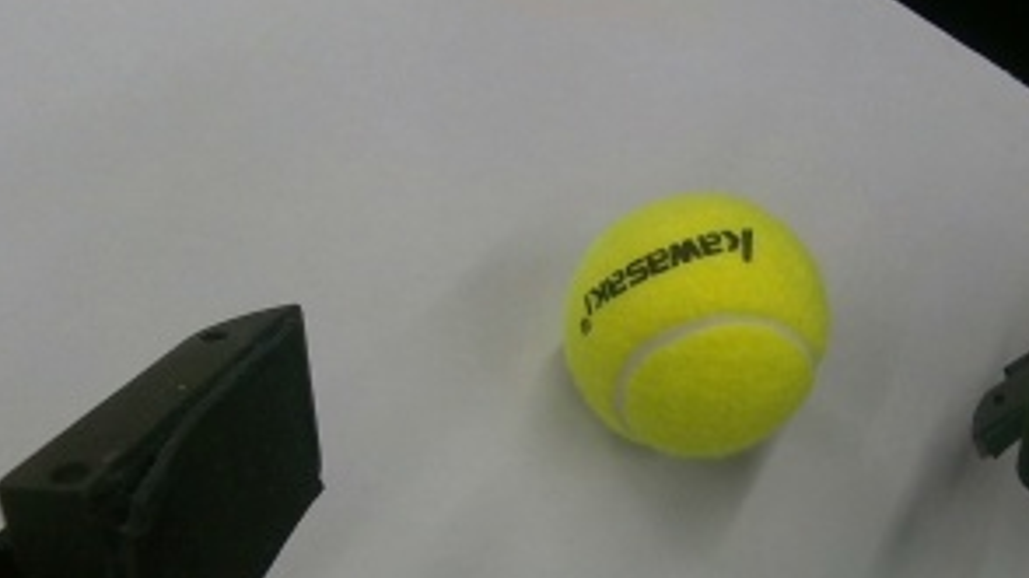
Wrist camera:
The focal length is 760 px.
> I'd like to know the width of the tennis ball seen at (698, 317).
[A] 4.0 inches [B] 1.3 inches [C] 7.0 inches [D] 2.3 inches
D
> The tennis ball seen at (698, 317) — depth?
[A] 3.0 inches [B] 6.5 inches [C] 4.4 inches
B
